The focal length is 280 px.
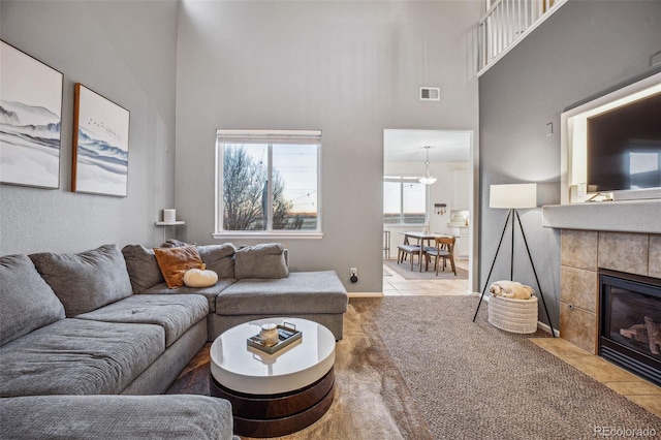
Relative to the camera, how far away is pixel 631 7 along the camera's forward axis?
204cm

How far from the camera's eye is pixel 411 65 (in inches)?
150

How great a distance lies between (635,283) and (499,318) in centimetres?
107

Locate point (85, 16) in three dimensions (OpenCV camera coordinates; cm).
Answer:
(-197, -164, 226)

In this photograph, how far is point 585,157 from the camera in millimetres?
2414

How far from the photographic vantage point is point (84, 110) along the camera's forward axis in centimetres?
226

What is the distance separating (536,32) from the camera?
9.51 feet

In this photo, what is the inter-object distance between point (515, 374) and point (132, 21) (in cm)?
460

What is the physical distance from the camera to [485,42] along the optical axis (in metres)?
3.78

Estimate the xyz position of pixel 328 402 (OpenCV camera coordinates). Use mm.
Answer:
(-9, 1035, 1594)

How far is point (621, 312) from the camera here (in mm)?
2107

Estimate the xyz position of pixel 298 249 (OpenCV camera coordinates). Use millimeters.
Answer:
(-427, 399, 3801)

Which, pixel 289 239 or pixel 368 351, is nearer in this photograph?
pixel 368 351

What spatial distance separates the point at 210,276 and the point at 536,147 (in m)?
3.52

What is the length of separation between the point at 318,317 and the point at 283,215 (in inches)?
71.6

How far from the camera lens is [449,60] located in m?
3.85

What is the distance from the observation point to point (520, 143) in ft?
10.3

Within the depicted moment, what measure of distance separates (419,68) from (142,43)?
131 inches

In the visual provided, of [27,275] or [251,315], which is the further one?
[251,315]

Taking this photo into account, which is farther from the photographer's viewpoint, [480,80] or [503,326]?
[480,80]

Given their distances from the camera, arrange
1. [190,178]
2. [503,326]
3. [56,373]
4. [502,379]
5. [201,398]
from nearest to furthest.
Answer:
[201,398] < [56,373] < [502,379] < [503,326] < [190,178]

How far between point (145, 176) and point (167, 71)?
54.7 inches

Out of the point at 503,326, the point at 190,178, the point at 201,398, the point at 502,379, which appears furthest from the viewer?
the point at 190,178
